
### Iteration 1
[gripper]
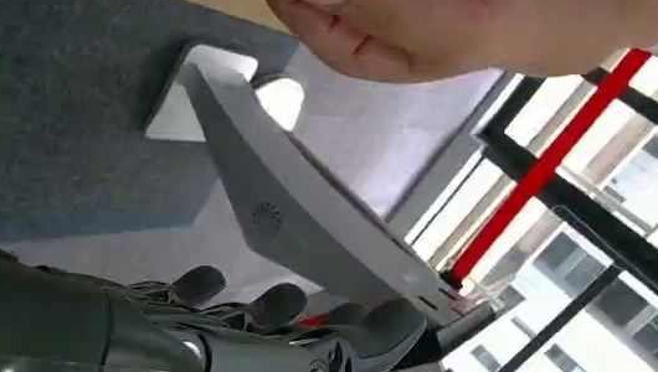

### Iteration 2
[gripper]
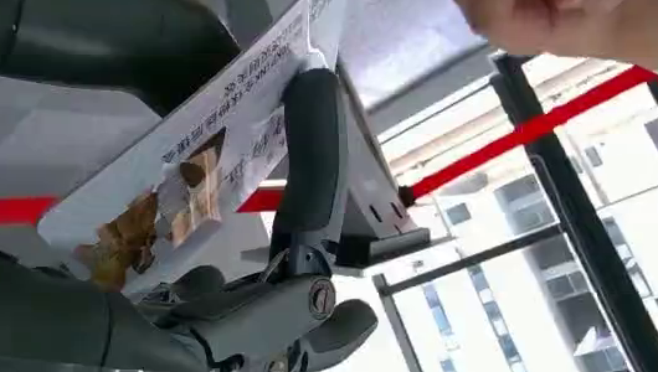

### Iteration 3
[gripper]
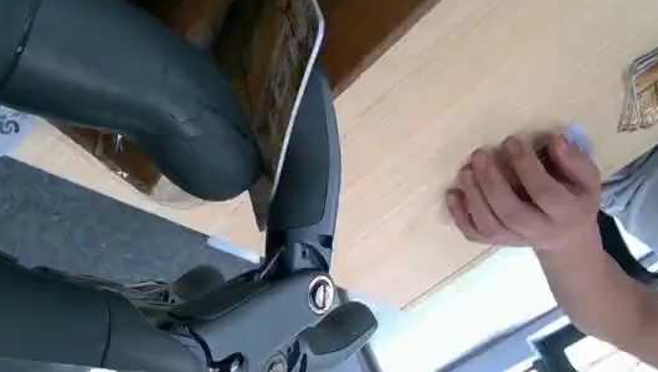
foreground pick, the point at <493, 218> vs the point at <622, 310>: The point at <493, 218>
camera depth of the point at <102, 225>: 1.42 m
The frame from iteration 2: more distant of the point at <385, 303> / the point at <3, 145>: The point at <385, 303>
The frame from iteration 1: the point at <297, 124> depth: 2.13 m
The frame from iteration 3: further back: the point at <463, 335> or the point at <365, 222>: The point at <463, 335>
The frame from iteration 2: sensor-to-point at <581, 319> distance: 3.34 m
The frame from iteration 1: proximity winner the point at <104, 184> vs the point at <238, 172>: The point at <238, 172>
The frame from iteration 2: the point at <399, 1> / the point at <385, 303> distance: 2.29 m
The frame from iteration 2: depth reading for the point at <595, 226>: 3.07 m
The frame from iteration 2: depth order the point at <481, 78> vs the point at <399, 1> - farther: The point at <481, 78>
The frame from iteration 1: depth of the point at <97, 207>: 1.65 m
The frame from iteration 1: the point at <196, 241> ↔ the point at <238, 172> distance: 0.90 m
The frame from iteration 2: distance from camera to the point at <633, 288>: 2.98 m
